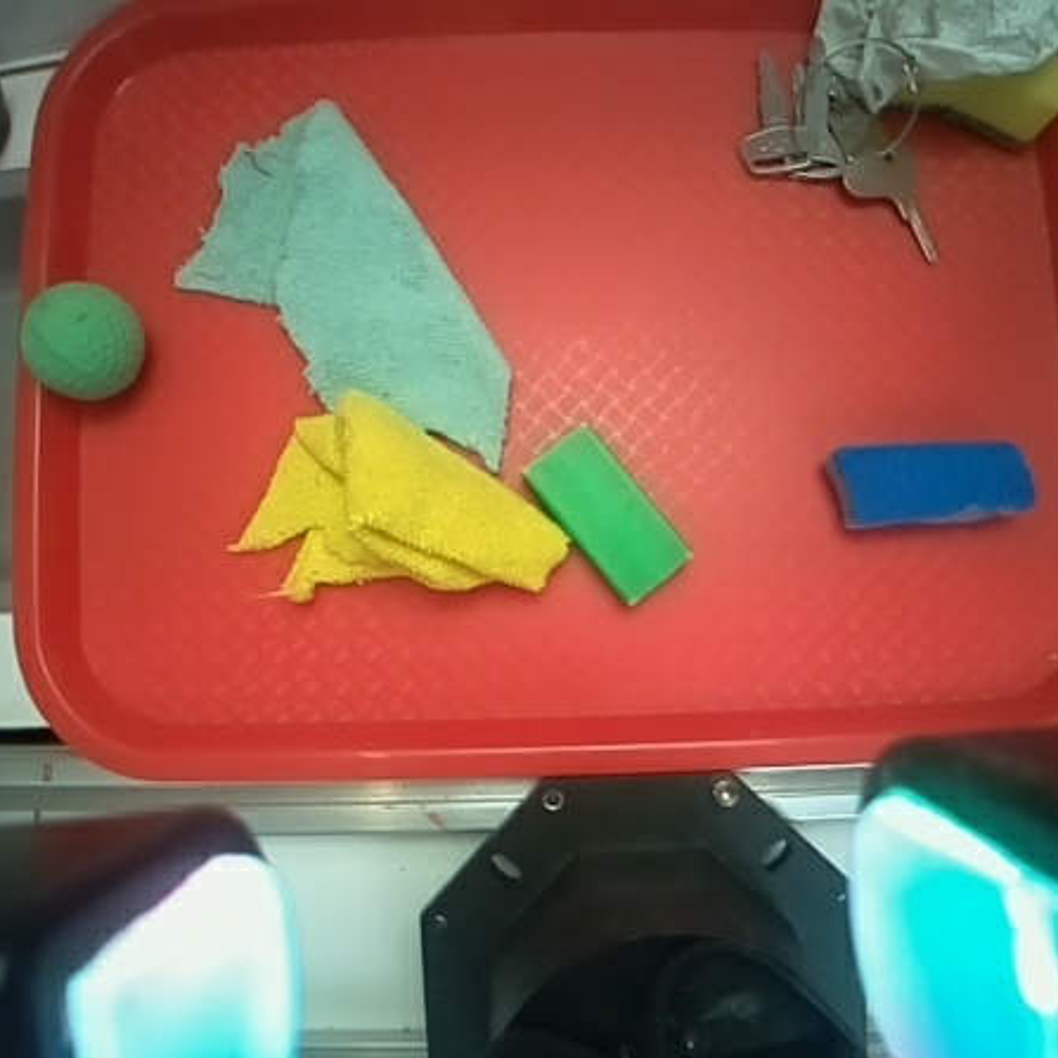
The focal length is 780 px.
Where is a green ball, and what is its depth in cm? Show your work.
Pixel: (84, 339)
Edges: (20, 342), (145, 342)
Span in pixels = 145 - 20 = 125 px
Real span: about 3.8 cm
Distance = focal length * real span / span in pixels = 780 * 3.8 / 125 = 23.7 cm
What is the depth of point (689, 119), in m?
0.290
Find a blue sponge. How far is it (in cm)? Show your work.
Pixel: (931, 484)
Edges: (930, 444), (934, 524)
Span in pixels = sqrt((934 - 930)^2 + (524 - 444)^2) = 80 px
Real span: about 2.9 cm
Distance = focal length * real span / span in pixels = 780 * 2.9 / 80 = 28.3 cm
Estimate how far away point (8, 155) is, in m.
0.288
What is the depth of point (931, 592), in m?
0.284
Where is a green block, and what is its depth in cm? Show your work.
Pixel: (607, 510)
Edges: (552, 447), (664, 582)
Span in pixels = sqrt((664 - 552)^2 + (582 - 447)^2) = 175 px
Real span: about 6.0 cm
Distance = focal length * real span / span in pixels = 780 * 6.0 / 175 = 26.7 cm
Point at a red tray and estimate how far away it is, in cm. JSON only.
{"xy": [571, 708], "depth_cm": 27.8}
